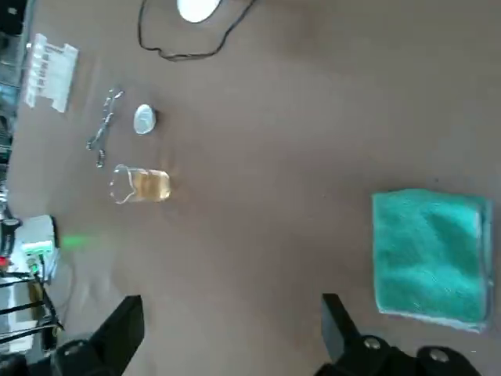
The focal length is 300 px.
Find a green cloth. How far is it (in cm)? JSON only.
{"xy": [432, 244], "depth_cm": 33.2}
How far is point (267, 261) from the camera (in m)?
0.491
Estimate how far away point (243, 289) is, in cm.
52.1
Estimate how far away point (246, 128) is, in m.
0.529
